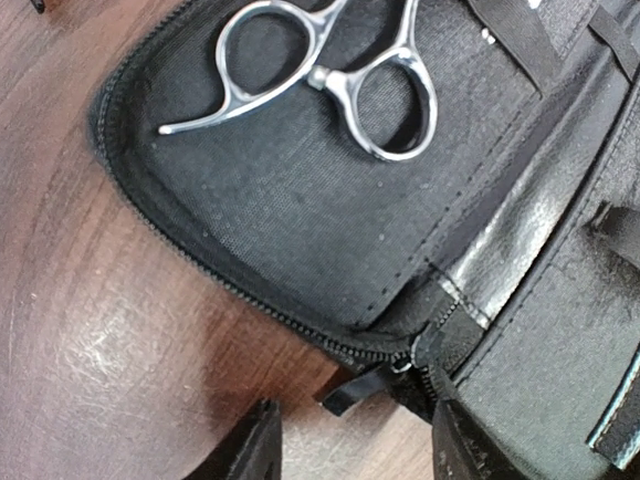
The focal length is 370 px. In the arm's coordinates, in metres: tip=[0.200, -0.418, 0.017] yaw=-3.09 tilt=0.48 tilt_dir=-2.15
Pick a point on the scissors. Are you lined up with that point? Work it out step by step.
Scissors: at (342, 86)
Going straight down, the gripper lands at: (351, 408)
Gap right in the image ~ -0.006 m
Gap up in the image ~ 0.084 m
Image right, in the arm's axes = (cos(yaw), sin(yaw)) = (cos(-3.09), sin(-3.09)) = (-0.999, -0.052)
Image up, in the arm's axes = (-sin(yaw), cos(yaw)) = (0.052, -0.999)
Move = gap right * image right + gap up * image up = -0.006 * (-0.999, -0.052) + 0.084 * (0.052, -0.999) = (0.010, -0.084) m
New position = tip + move = (0.200, -0.418) + (0.010, -0.084) = (0.210, -0.502) m
Length of the move = sqrt(0.010**2 + (-0.084)**2) = 0.085 m
Lined up (within 0.02 m)? 0.085 >= 0.02, so no
